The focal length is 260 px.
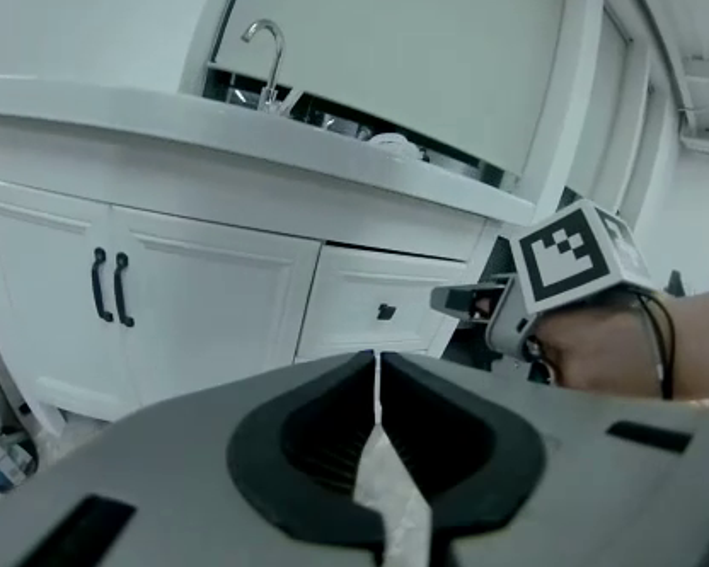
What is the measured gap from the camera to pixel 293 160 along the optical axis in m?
0.267

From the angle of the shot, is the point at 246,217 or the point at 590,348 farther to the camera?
the point at 246,217

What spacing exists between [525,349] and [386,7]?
47.19 inches

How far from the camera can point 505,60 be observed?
836mm

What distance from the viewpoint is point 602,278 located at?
0.111 metres

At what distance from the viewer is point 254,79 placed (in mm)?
781

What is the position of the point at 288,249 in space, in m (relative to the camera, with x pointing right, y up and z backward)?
(-0.095, 0.047, -0.365)

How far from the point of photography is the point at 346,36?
2.223 ft

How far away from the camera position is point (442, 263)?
18.07 inches

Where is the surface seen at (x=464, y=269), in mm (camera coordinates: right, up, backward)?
(218, 22, -488)

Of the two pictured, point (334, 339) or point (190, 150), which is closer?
point (190, 150)

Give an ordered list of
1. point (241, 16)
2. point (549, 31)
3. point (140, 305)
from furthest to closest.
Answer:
point (549, 31) > point (241, 16) > point (140, 305)

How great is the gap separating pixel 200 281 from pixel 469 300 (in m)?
0.353

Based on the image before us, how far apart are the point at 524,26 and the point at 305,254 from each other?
5.301 feet

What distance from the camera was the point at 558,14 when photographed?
2.330 feet

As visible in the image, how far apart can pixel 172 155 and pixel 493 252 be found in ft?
2.998

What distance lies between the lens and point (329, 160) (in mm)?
278

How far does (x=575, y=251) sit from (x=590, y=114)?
2191 millimetres

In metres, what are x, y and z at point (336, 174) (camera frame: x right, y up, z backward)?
(-0.023, 0.130, -0.289)

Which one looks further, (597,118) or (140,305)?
(597,118)

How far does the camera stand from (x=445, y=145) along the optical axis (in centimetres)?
107.0

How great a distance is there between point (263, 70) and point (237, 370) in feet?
3.052

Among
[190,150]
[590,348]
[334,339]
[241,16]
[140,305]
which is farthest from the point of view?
[241,16]
